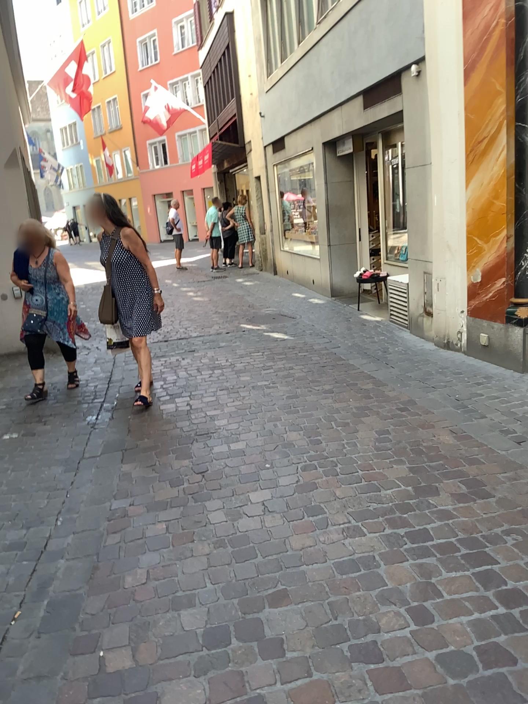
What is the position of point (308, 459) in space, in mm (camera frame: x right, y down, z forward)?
(242, 617, 3309)

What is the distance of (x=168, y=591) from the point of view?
2252 mm

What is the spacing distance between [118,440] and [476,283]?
3047mm

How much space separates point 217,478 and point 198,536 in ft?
1.90

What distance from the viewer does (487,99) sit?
438 centimetres

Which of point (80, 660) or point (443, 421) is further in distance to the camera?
point (443, 421)

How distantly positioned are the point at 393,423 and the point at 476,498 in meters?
1.06

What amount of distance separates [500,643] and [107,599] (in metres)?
1.41

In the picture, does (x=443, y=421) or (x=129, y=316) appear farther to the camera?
(x=129, y=316)

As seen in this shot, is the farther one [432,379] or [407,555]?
[432,379]

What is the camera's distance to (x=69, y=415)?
177 inches

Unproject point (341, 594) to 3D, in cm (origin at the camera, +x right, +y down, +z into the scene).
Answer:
(28, 89, 214)

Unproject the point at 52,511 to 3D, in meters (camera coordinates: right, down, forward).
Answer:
(-1.09, 0.83, 3.00)

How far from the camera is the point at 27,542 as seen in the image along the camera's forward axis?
273cm

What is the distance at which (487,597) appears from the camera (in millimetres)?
2057

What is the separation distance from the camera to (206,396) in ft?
15.1

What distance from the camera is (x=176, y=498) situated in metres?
3.01

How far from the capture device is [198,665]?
1.86 m

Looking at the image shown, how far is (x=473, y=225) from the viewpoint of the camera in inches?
182

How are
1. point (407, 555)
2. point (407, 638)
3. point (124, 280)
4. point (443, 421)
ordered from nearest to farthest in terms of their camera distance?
point (407, 638) < point (407, 555) < point (443, 421) < point (124, 280)

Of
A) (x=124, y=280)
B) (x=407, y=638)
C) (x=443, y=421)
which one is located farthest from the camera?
(x=124, y=280)

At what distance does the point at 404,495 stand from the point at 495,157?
2.83 meters

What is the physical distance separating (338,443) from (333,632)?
5.31 ft
